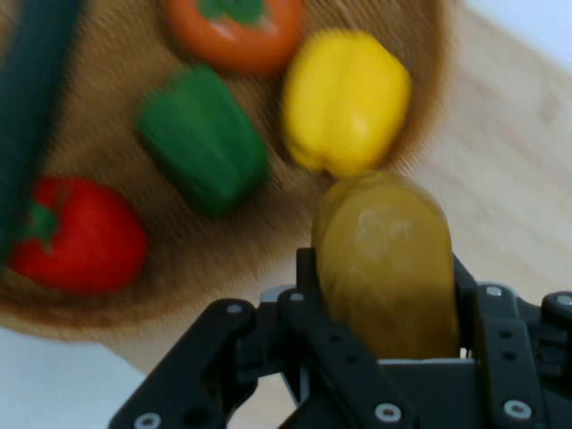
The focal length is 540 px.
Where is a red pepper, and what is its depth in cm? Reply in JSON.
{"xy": [78, 235], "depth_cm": 31.2}
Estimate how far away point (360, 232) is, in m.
0.16
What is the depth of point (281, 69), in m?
0.37
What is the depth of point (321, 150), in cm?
34.2
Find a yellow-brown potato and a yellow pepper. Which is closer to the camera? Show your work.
Yellow-brown potato: pixel (387, 267), depth: about 15.7 cm
Yellow pepper: pixel (347, 97), depth: about 33.5 cm
Depths: 15.7 < 33.5
Closer: yellow-brown potato
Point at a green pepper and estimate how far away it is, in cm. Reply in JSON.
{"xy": [201, 148], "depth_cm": 33.0}
